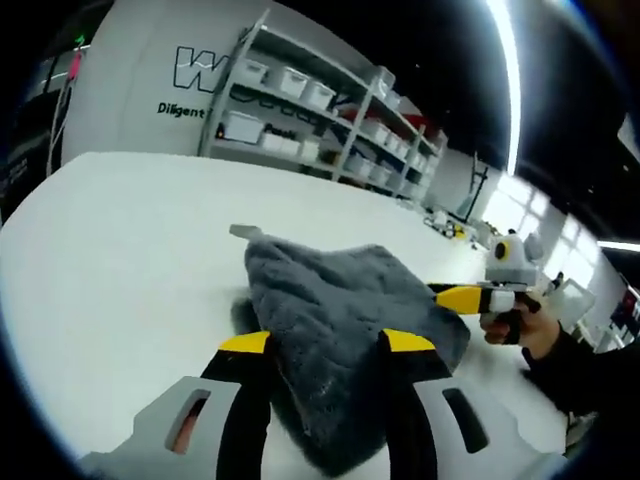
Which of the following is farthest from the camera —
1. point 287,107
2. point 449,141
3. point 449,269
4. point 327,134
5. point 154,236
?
point 449,141

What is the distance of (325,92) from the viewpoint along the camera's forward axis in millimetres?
1959

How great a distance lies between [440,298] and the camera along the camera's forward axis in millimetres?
192

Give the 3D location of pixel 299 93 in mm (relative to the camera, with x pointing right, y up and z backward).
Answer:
(-251, 1500, -1801)

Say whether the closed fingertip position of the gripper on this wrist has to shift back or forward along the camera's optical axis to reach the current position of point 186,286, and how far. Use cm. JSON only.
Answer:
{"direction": "forward", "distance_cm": 4.0}

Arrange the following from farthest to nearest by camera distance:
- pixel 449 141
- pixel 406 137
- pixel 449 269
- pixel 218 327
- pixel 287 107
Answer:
pixel 449 141, pixel 406 137, pixel 287 107, pixel 449 269, pixel 218 327

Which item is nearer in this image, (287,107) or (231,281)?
(231,281)

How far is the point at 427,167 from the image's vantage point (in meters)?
4.029

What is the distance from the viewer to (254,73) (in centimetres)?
146.3

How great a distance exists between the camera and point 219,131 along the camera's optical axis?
1.773 metres

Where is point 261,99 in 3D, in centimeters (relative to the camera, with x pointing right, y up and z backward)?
(-73.8, 165.5, -203.8)

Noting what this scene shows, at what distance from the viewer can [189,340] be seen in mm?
121

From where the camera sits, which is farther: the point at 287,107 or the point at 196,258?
the point at 287,107

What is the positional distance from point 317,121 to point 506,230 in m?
5.050

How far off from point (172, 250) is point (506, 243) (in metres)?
0.413

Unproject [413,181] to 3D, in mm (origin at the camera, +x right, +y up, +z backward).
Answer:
(1994, 1290, -4311)

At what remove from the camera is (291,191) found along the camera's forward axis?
588 millimetres

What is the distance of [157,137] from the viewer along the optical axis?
4.954 feet

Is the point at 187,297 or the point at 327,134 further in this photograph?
the point at 327,134

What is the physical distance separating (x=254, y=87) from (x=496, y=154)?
525.6cm

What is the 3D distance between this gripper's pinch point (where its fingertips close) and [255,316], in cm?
7.7

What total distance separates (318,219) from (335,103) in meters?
3.052

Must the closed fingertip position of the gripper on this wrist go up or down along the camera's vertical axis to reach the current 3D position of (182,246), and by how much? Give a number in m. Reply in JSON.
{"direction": "up", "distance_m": 0.042}

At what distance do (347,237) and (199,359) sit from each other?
353mm

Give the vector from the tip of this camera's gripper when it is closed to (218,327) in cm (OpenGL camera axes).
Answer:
(-8.2, -2.0, -2.0)

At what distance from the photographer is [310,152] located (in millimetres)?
2495

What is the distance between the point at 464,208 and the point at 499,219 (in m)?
3.782
